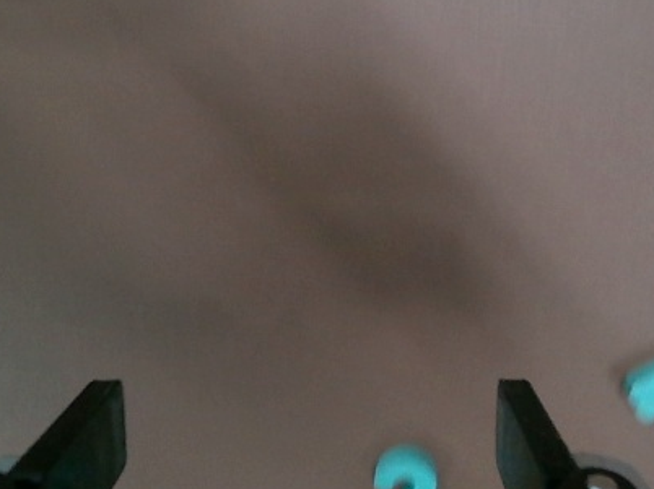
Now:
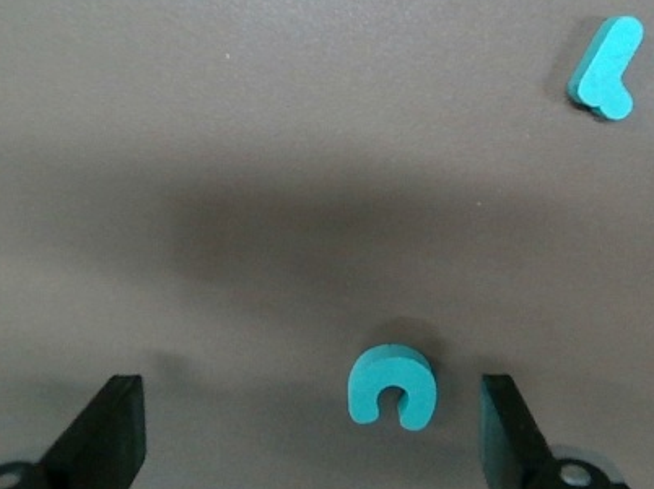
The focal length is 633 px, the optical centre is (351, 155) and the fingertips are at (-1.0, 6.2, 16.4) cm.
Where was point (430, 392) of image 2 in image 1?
[431, 488]
